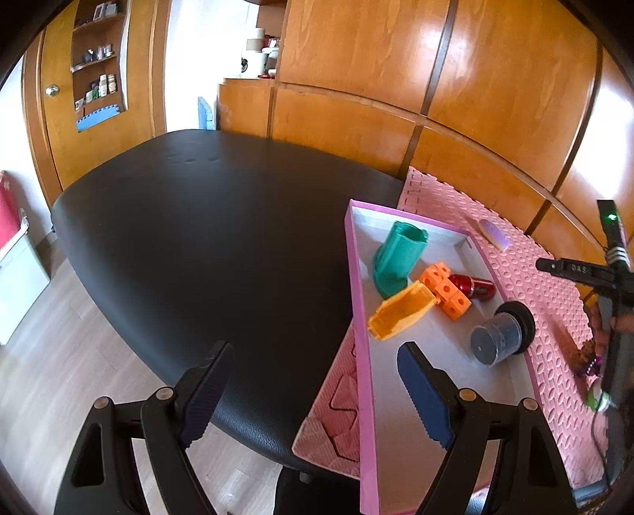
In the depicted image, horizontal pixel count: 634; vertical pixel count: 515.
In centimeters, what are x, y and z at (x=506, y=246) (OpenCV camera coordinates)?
(36.9, -5.9, 36.6)

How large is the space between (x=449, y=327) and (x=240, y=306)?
0.206 meters

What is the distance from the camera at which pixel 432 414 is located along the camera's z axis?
0.071 m

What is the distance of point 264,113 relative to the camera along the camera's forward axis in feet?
1.842

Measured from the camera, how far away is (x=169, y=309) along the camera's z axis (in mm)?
215

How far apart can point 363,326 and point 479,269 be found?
214 millimetres

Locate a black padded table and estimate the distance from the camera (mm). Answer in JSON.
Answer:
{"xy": [206, 237], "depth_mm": 289}

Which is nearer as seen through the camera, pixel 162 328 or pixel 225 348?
pixel 225 348

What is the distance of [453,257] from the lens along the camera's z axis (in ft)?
0.947

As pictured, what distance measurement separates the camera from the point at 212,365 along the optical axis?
8.9 centimetres

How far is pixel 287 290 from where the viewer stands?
9.68 inches

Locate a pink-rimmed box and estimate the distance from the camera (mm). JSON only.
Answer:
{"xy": [358, 317], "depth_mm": 179}

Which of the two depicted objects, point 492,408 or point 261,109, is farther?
point 261,109

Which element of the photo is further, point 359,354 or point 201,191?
point 201,191

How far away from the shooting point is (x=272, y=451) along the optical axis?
15.1cm

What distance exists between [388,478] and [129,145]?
1950mm

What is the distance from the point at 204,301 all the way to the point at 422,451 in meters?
0.235

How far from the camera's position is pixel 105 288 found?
223mm

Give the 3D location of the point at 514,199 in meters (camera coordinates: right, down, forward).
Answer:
(0.482, -0.188, 0.426)

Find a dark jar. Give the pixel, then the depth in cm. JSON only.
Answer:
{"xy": [501, 337], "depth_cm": 16.2}
